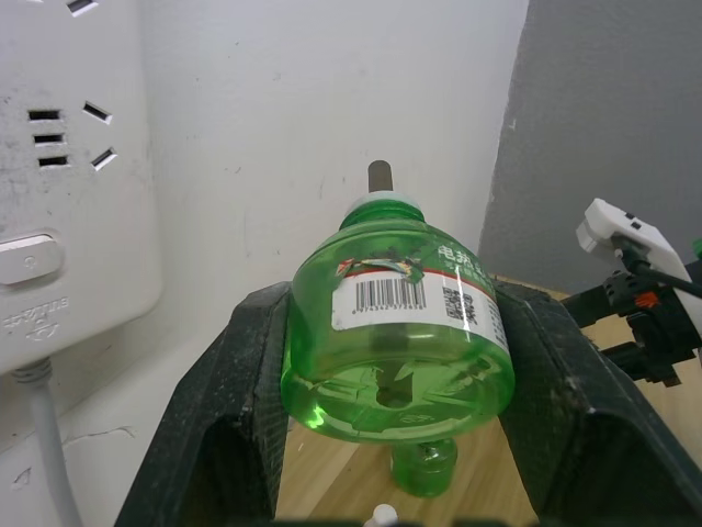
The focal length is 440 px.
Input: The green liquid bottle: how wide?
[a] 5 cm
[b] 2 cm
Output: a
Input: depth from camera for the green liquid bottle
[a] 23 cm
[b] 3 cm
[c] 12 cm
[d] 6 cm
Output: d
